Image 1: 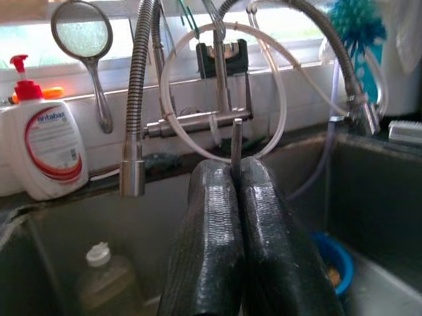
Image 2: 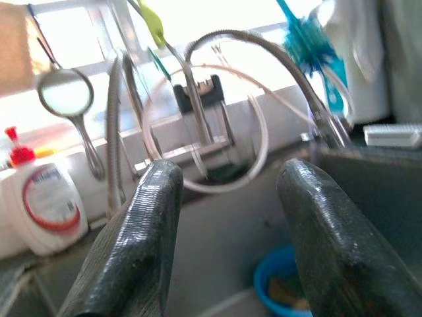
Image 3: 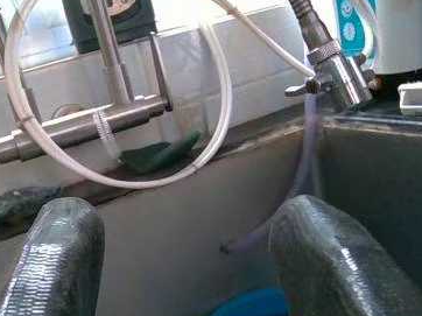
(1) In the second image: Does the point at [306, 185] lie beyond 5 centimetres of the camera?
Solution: Yes
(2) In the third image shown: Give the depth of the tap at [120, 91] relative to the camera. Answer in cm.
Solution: 45.0
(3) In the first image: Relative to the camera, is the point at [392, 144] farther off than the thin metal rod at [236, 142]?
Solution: Yes
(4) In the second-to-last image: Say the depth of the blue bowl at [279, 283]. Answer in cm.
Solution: 46.3
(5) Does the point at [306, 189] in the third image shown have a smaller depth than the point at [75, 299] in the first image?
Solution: No
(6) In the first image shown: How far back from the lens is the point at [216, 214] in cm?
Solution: 6.4
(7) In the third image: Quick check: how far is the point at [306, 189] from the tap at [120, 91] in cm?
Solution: 23.7
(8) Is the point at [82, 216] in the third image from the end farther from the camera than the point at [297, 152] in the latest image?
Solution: No
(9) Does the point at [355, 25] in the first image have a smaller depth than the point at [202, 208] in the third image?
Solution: Yes
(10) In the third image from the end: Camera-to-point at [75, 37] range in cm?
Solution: 37.9
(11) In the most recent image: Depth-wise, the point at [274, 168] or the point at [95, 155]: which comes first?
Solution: point at [95, 155]
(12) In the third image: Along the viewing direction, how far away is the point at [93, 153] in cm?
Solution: 43.5
